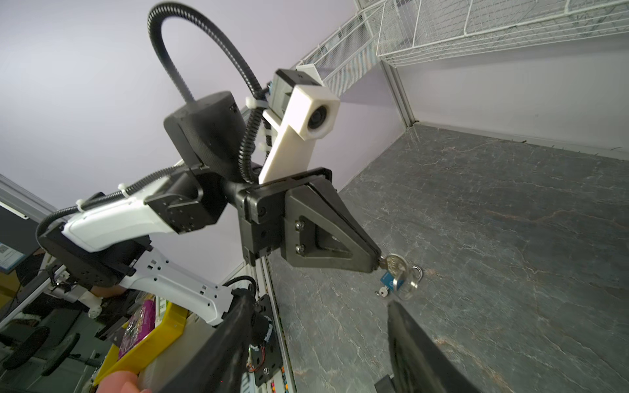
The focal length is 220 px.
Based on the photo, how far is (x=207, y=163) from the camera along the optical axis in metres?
0.213

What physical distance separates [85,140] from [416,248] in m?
0.845

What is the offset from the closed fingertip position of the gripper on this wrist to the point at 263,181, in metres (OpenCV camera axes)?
(-0.046, -0.057, 0.096)

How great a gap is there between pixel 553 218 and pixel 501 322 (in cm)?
20.0

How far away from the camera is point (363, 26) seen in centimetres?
66.7

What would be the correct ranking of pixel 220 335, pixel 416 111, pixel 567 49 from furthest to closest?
pixel 416 111 > pixel 567 49 > pixel 220 335

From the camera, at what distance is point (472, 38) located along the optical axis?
13.32 inches

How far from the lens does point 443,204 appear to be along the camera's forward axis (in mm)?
523

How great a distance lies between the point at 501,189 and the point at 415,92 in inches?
16.88

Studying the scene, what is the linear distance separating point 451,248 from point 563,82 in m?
0.361

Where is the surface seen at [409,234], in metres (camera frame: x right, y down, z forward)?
(0.216, 0.100, 0.521)

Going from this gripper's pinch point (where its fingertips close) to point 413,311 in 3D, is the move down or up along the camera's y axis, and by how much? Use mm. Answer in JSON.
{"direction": "down", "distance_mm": 161}

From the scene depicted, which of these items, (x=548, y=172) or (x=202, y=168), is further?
(x=548, y=172)

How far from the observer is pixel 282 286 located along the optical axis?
2.110 feet

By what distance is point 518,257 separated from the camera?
374 mm

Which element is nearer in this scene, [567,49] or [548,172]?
[567,49]

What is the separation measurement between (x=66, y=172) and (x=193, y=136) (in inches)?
25.41

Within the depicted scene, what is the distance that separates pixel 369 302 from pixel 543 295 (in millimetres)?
276

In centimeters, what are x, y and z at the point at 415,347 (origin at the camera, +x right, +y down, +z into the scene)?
(3.0, 4.6, 6.8)

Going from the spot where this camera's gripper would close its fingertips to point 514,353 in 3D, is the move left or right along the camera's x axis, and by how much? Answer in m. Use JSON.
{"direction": "right", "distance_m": 0.272}

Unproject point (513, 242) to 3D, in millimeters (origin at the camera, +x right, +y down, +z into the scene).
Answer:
(347, 89, 391)

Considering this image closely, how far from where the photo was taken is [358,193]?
28.59 inches

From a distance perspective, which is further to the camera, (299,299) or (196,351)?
(196,351)

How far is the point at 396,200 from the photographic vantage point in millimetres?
616

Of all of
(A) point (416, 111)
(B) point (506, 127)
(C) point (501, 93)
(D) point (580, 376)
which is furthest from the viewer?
(A) point (416, 111)

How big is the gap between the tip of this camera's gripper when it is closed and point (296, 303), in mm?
532

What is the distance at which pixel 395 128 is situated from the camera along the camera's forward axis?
857 millimetres
